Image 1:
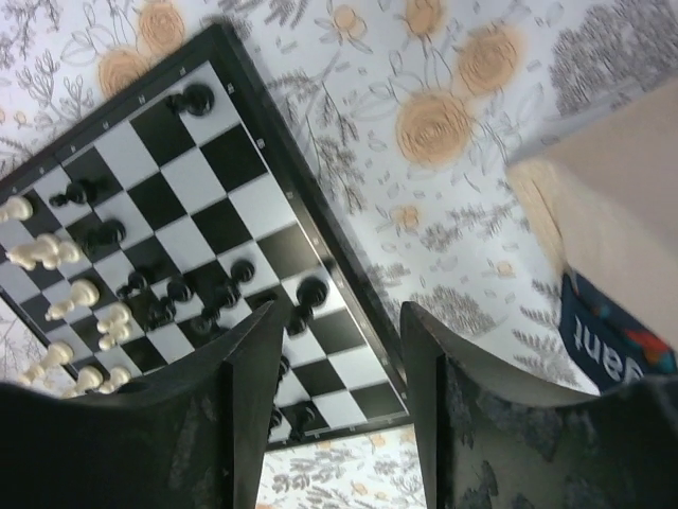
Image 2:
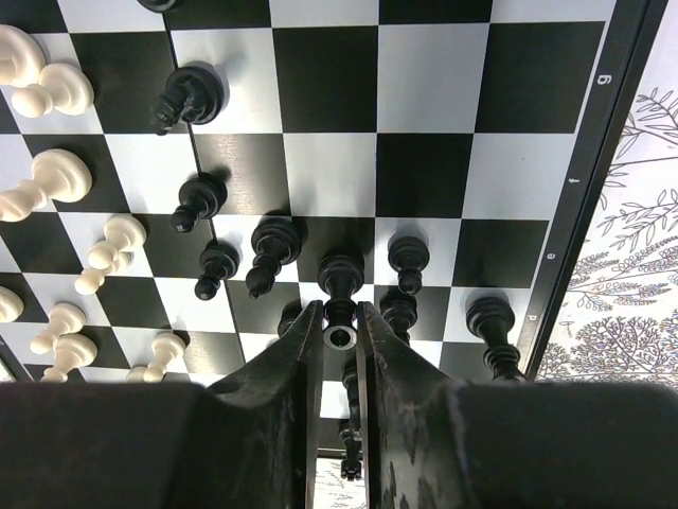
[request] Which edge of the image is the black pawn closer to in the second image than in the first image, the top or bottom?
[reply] bottom
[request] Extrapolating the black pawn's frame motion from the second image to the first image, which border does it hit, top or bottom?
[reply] top
